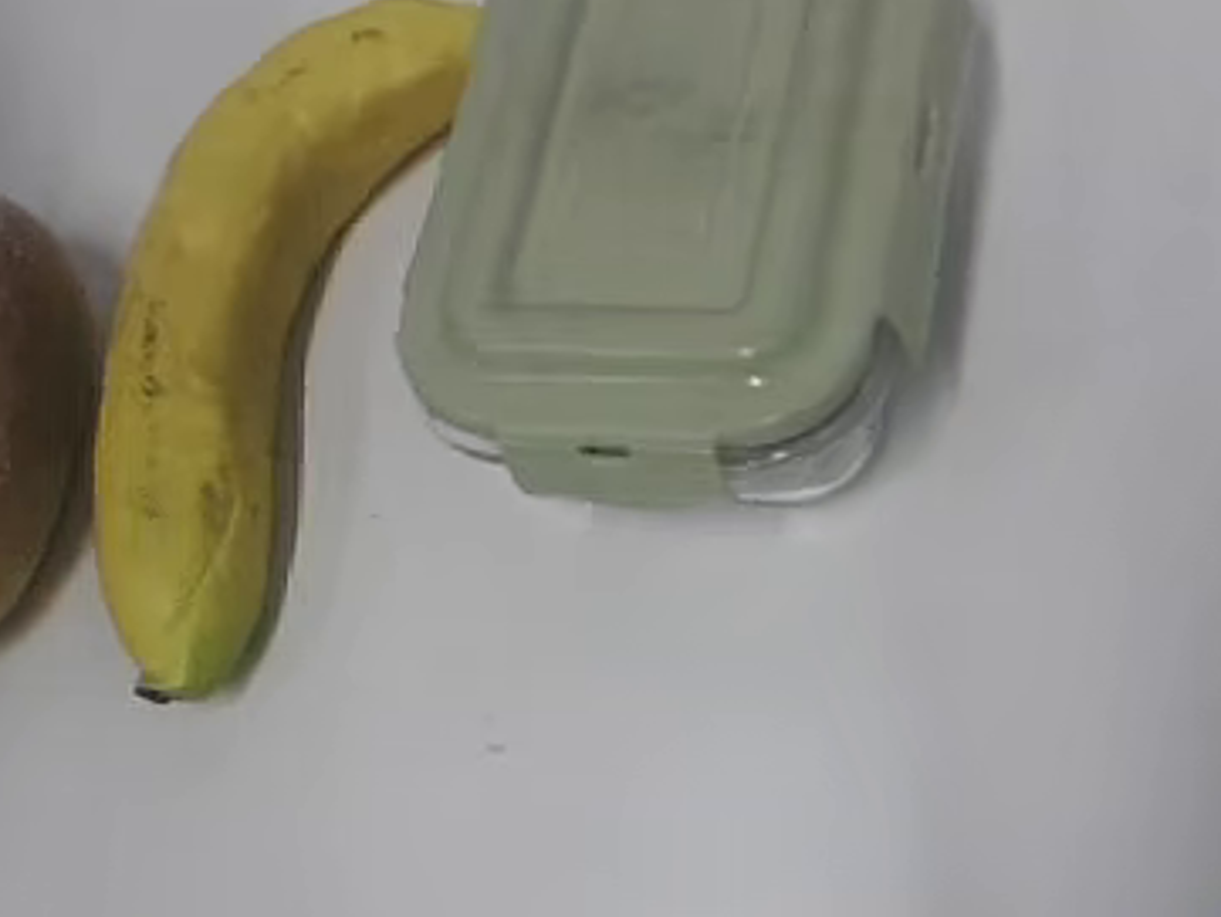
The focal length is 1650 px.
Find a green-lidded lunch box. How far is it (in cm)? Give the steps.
Position in the image: (671, 299)
Edge pixels: (441, 183), (941, 251)
Apparent span = sqrt((941 - 441)^2 + (251 - 183)^2) = 505 px
Actual span: about 10.6 cm
Depth = focal length * actual span / apparent span = 1650 * 10.6 / 505 = 34.6 cm
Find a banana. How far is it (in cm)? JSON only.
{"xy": [285, 157], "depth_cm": 40.0}
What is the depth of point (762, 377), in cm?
31.4
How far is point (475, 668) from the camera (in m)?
0.373
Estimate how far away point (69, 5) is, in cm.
48.5
